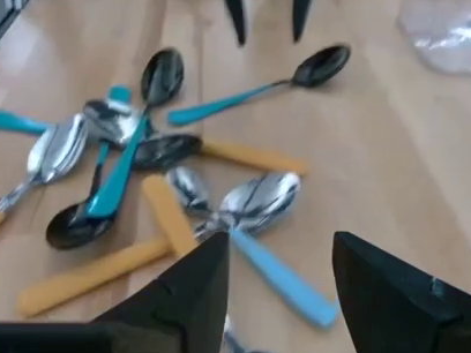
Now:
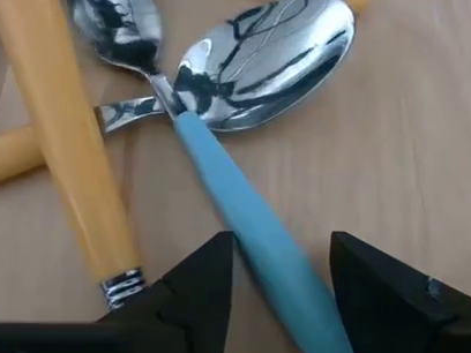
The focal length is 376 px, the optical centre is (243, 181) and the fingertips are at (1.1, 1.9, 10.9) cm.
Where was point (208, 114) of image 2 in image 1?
[239, 226]
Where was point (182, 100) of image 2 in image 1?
[226, 222]
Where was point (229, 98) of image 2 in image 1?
[249, 217]
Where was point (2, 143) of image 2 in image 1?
[147, 244]
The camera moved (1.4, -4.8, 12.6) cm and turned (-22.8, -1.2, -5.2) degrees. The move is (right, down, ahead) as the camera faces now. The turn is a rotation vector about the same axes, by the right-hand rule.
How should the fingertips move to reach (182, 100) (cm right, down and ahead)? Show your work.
In image 1: (226, 222)
Lens distortion: small
Corrected for the turn = (226, 222) rotated by (22.8, 1.2, 5.2) degrees = (237, 68)
Shift in x = 237 - 182 = 55 px
Pixels from centre = 237 - 243 = -6 px
Depth = (focal length * move right - pixels from centre * move ahead) / shift = (376 * 1.4 - (-6) * 12.6) / 55 = (526.4 - (-75.6)) / 55 = 602 / 55 = 10.9 cm
Right of the camera = (x - centre x) * depth / focal length = (182 - 243) * 10.9 / 376 = -1.8 cm
Down from the camera = (y - centre y) * depth / focal length = (100 - 181) * 10.9 / 376 = -2.3 cm
Offset = (right, down, depth) - fingertips = (-1.8, -2.3, 10.9) - (1.1, 1.9, 10.9) = (-2.9, -4.2, 0.0) cm
Between the fingers? no
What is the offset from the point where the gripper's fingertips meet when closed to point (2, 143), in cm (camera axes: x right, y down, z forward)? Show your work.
In image 1: (147, 244)
Lens distortion: small
Corrected for the turn = (147, 244) rotated by (22.8, 1.2, 5.2) degrees = (155, 84)
Shift in x = 155 - 2 = 153 px
Pixels from centre = 155 - 243 = -88 px
Depth = (focal length * move right - pixels from centre * move ahead) / shift = (376 * 1.4 - (-88) * 12.6) / 153 = (526.4 - (-1108.8)) / 153 = 1635.2 / 153 = 10.7 cm
Right of the camera = (x - centre x) * depth / focal length = (2 - 243) * 10.7 / 376 = -6.9 cm
Down from the camera = (y - centre y) * depth / focal length = (143 - 181) * 10.7 / 376 = -1.1 cm
Offset = (right, down, depth) - fingertips = (-6.9, -1.1, 10.7) - (1.1, 1.9, 10.9) = (-8.0, -3.0, -0.2) cm
Between the fingers? no
